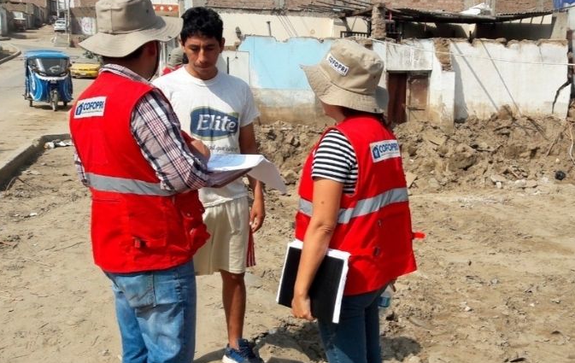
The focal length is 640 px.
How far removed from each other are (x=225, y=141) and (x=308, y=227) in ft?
3.69

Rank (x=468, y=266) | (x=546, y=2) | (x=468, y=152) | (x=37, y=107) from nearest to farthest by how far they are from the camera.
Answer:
(x=468, y=266) < (x=468, y=152) < (x=37, y=107) < (x=546, y=2)

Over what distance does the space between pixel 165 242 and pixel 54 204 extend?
522cm

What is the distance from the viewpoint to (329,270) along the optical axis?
2.39m

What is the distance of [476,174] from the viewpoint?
11.3 meters

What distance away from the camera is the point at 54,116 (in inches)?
616

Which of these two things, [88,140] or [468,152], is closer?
[88,140]

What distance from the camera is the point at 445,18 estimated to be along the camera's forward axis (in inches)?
625

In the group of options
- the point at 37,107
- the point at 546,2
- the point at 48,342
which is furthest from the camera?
the point at 546,2

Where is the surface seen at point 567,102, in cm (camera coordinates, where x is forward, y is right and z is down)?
(1313, 573, -162)

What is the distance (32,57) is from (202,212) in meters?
16.2

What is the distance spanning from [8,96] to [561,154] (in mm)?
16116

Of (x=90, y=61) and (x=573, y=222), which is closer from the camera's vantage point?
(x=573, y=222)

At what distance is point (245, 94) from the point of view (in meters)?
3.45

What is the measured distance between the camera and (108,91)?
2266 mm

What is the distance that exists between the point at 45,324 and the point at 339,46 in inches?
109

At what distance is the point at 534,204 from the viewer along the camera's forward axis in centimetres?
973

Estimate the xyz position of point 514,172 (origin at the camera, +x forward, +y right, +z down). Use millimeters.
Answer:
(11359, 4023, -166)

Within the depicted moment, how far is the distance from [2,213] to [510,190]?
7760 mm

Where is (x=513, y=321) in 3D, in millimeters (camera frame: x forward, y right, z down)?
(5225, 1844, 1142)

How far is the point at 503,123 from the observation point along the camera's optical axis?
1281 cm

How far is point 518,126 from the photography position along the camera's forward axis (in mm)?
12682

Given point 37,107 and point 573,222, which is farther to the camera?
point 37,107
